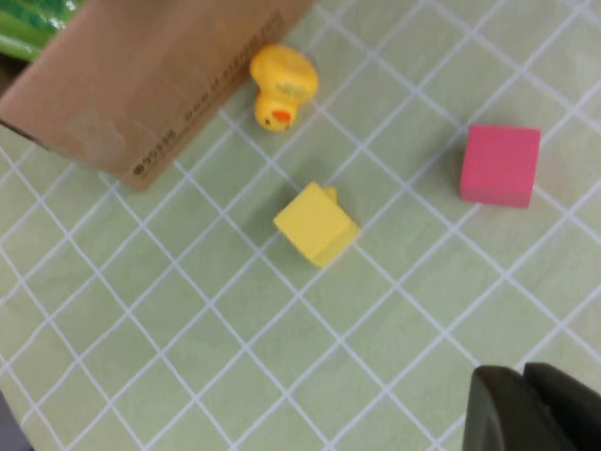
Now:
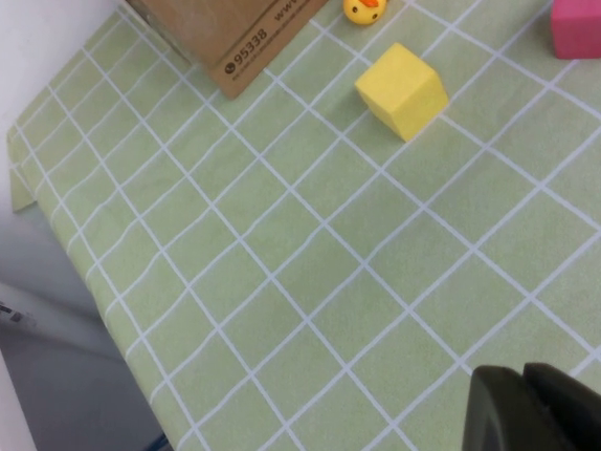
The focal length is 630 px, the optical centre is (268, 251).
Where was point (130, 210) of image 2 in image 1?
[37, 309]
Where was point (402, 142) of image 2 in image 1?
[318, 268]
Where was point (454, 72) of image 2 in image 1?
[366, 199]
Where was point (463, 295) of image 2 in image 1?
[378, 435]
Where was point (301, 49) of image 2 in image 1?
[210, 144]
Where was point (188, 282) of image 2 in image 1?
[110, 398]
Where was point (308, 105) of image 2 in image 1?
[222, 210]
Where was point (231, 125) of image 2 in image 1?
[142, 221]
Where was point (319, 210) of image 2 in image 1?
[240, 331]
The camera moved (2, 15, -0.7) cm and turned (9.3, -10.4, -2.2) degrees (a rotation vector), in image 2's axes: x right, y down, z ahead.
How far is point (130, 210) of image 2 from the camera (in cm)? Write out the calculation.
In image 1: (37, 309)
Lens distortion: small
Corrected for the turn = (37, 309) rotated by (-9.3, 10.4, 2.2) degrees = (152, 403)
Shift in y = 403 - 210 = 193 px
Pixels from centre = 403 - 251 = 152 px
Depth = (focal length × move down - pixels from centre × move ahead) / shift = (630 × 15 - 152 × (-0.7)) / 193 = (9450 - (-106.4)) / 193 = 9556.4 / 193 = 49.5 cm
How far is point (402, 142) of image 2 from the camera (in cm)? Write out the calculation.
In image 1: (318, 268)
Lens distortion: small
Corrected for the turn = (318, 268) rotated by (-9.3, 10.4, 2.2) degrees = (436, 378)
Shift in y = 378 - 142 = 236 px
Pixels from centre = 378 - 251 = 127 px
Depth = (focal length × move down - pixels from centre × move ahead) / shift = (630 × 15 - 127 × (-0.7)) / 236 = (9450 - (-88.9)) / 236 = 9538.9 / 236 = 40.4 cm
